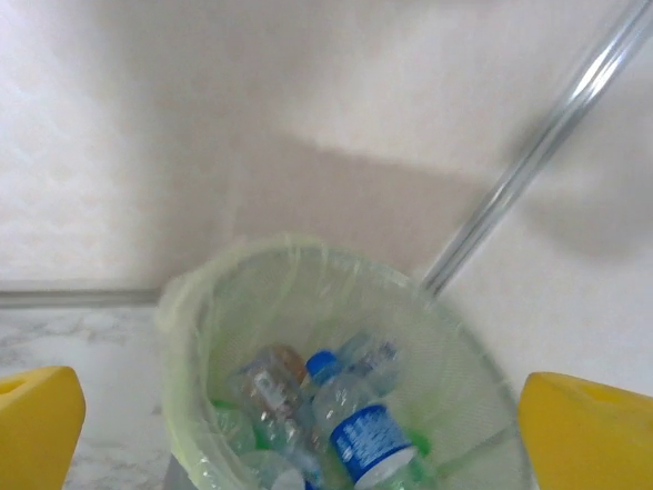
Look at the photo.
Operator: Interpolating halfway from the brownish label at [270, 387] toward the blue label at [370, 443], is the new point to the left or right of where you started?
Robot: right
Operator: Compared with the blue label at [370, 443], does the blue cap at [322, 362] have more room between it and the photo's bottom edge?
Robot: yes
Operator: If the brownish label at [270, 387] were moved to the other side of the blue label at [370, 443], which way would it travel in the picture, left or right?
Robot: right
